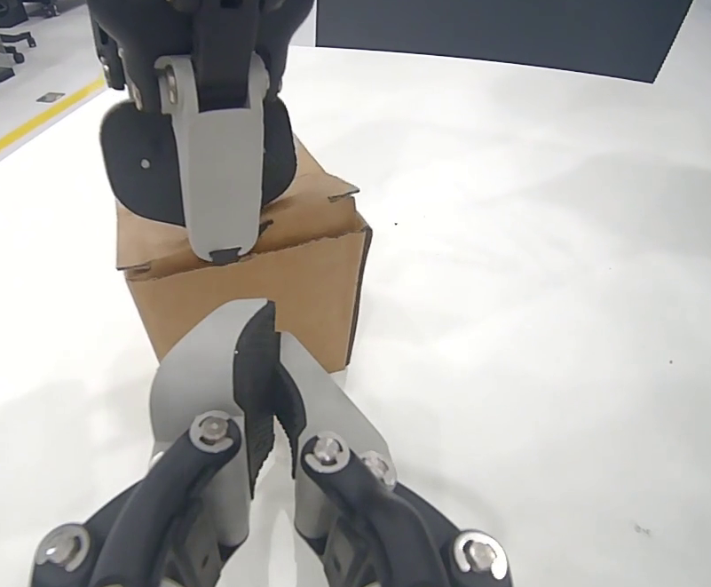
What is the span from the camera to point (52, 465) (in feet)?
0.506

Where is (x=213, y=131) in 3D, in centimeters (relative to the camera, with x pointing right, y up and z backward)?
(-3.6, 4.2, -10.9)

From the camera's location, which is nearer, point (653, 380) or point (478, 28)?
point (653, 380)

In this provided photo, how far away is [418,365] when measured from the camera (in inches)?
8.39

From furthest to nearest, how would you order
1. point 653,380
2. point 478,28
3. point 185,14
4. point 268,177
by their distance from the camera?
1. point 478,28
2. point 653,380
3. point 268,177
4. point 185,14

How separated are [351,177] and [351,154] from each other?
0.116 feet

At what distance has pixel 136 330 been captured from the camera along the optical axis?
0.213 metres

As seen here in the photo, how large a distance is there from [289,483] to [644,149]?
397mm

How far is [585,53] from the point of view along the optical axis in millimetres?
988

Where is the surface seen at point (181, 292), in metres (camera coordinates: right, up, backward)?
(-0.061, 0.001, -0.143)

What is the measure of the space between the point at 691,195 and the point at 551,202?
0.353ft

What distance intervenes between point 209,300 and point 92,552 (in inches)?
3.87

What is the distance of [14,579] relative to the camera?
121 millimetres

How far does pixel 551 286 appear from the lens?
26.3cm

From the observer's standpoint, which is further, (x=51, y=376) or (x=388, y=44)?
(x=388, y=44)

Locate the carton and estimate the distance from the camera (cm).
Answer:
(285, 286), 15.8 cm

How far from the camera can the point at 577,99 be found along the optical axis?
464mm

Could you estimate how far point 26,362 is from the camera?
189 mm
